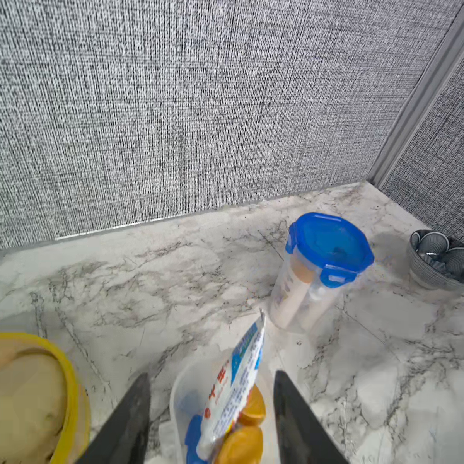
(1) Is the toothpaste tube on the gripper's line, within 4 centimeters? Answer yes or no.
Solution: no
(2) In image terms, is the lid at (331, 242) left of the end effector? Answer yes or no.
Solution: no
(3) Measured only along the gripper's pointing direction, how far away from the fingertips is the lid at (331, 242)?
Solution: 18.2 centimeters
